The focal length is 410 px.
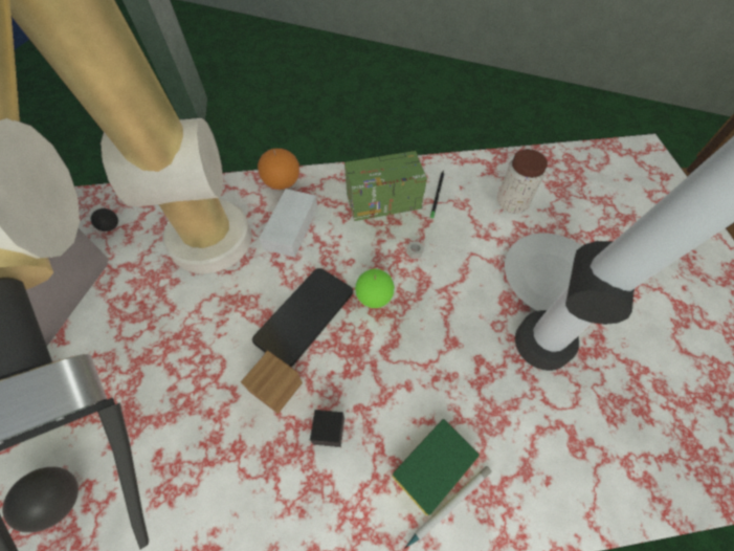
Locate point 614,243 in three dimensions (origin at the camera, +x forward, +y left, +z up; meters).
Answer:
(0.398, -0.249, 0.032)

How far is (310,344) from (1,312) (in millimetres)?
359

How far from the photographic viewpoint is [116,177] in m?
0.51

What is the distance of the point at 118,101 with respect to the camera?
417mm

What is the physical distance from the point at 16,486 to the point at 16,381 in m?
0.27

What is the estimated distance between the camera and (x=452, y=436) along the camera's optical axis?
51.2cm

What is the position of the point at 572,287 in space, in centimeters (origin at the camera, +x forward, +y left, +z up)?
(43.6, -22.6, -1.3)

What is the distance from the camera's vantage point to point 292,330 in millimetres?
610

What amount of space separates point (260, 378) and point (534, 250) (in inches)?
19.04

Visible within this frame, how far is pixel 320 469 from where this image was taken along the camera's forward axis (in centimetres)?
51.8

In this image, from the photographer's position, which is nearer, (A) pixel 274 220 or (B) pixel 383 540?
(B) pixel 383 540

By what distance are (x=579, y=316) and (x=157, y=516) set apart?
551 mm

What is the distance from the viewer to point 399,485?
1.654 feet

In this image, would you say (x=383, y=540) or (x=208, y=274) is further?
(x=208, y=274)

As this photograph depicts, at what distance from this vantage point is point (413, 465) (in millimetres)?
495

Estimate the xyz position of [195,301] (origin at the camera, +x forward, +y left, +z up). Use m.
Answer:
(0.647, 0.268, -0.040)

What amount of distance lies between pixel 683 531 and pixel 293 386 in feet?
1.68

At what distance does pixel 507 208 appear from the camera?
72.6 cm

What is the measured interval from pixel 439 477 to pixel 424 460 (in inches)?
0.99

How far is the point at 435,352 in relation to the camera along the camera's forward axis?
598 mm
